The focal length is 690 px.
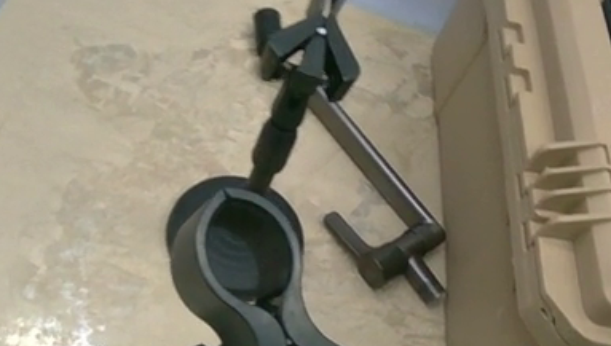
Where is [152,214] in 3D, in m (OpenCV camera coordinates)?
(-0.119, 0.034, 0.548)

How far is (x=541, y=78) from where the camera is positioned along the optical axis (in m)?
0.482

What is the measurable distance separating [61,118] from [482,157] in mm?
344

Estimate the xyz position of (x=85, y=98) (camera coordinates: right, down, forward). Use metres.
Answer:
(-0.182, -0.061, 0.596)

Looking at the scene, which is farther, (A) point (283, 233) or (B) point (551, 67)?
(B) point (551, 67)

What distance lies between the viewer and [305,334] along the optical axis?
0.873 ft

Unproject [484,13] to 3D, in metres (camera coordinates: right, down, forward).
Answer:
(0.158, -0.139, 0.611)

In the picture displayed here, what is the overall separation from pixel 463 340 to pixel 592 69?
0.716ft

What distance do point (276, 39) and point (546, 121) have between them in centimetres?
19.9

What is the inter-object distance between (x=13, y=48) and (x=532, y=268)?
1.507 feet

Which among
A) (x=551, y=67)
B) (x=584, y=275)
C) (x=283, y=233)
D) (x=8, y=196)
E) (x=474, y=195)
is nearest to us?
(x=283, y=233)

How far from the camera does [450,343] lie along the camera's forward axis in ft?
1.760

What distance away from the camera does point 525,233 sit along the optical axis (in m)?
0.415

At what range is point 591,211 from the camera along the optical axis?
39.1 centimetres

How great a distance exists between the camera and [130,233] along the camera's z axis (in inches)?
20.95

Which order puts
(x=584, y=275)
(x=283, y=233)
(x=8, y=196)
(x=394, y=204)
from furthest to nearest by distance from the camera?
(x=394, y=204)
(x=8, y=196)
(x=584, y=275)
(x=283, y=233)

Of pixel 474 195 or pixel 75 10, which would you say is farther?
pixel 75 10

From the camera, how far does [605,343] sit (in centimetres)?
36.3

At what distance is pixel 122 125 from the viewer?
0.590 metres

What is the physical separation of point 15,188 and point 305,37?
28.0cm

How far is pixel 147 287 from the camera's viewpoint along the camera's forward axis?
1.671 ft

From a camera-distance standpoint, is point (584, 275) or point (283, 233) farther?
point (584, 275)

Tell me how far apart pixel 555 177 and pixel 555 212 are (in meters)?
0.021
